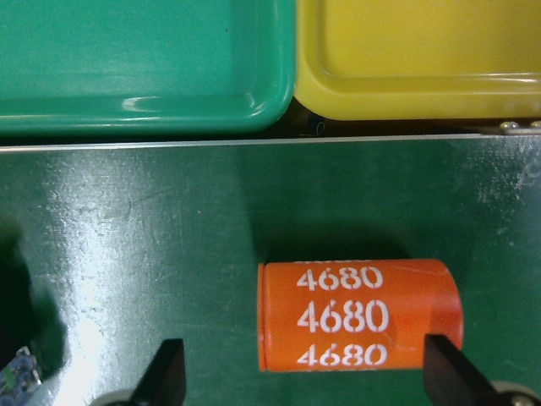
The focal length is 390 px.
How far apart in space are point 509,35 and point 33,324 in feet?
1.008

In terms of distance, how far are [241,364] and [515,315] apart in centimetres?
14.3

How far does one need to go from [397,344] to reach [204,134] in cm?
14.1

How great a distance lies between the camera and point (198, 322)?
0.649 feet

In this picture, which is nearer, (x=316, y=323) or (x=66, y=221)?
(x=316, y=323)

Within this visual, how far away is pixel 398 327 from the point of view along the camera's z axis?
0.155 metres

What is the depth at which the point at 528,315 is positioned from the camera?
7.90 inches

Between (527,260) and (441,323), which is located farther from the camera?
(527,260)

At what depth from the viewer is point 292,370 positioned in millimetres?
162

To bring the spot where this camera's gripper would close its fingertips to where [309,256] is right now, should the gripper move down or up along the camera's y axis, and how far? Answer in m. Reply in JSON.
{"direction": "up", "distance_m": 0.032}

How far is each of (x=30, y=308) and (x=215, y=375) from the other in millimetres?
99

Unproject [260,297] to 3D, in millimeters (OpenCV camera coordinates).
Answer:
(-5, 39, 162)

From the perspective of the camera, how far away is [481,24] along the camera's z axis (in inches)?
9.03

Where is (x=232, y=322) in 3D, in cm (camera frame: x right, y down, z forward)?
(-2.0, 6.0, 19.8)

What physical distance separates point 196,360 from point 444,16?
23.7 centimetres

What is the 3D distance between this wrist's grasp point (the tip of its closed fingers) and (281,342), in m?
0.010

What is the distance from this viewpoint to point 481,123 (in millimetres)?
219

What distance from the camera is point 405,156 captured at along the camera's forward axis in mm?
180

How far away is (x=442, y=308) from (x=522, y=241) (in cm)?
6.9

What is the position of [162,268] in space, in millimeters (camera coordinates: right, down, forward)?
(-53, 32, 191)

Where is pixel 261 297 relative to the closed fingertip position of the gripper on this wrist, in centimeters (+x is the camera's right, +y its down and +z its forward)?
(-1.6, -1.9, 0.1)

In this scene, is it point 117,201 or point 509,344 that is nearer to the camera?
point 117,201

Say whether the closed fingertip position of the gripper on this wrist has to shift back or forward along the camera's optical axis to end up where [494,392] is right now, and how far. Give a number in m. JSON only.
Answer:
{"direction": "back", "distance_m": 0.050}

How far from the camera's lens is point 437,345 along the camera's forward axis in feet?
0.439

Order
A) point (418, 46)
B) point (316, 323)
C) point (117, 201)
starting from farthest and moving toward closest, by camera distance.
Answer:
point (418, 46), point (117, 201), point (316, 323)

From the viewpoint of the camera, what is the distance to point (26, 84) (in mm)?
231

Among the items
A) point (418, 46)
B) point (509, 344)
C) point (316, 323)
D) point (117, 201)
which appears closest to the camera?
point (316, 323)
